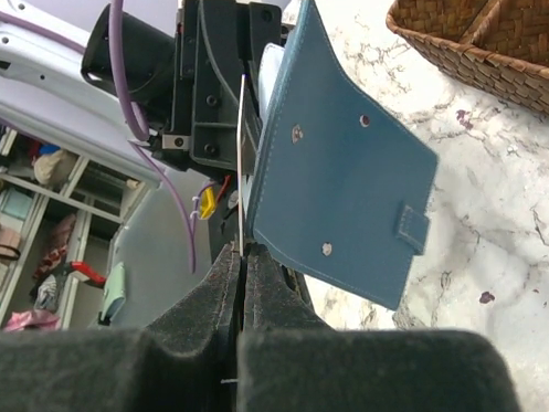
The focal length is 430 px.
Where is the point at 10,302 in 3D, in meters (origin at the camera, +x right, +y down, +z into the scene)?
(-1.333, 0.485, 2.151)

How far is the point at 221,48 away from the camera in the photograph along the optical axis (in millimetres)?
248

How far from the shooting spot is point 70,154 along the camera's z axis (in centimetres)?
244.8

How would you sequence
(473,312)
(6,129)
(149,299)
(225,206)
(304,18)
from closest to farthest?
(304,18)
(473,312)
(225,206)
(149,299)
(6,129)

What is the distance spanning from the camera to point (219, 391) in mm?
61

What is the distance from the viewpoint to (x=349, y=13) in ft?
1.852

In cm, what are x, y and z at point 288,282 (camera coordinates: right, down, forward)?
(1.5, 8.0, 45.6)

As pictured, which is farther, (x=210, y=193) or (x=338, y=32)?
(x=210, y=193)

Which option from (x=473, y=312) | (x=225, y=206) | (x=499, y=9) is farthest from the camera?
(x=225, y=206)

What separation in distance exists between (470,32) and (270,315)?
1.228 feet

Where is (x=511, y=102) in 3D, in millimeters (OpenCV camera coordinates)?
(167, -73, 304)

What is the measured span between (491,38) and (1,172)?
8.946 ft

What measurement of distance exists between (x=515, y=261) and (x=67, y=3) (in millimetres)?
805

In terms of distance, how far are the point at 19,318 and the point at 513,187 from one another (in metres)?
2.317

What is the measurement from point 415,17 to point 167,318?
353mm

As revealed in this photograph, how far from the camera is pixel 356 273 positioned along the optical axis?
0.656ft

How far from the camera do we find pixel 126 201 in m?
2.937

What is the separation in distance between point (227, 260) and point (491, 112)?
28.1 cm

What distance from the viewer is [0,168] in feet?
7.838

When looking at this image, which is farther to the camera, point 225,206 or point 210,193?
point 210,193

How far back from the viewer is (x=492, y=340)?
0.865 ft

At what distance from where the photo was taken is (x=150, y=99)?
351 millimetres

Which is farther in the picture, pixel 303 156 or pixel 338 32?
pixel 338 32
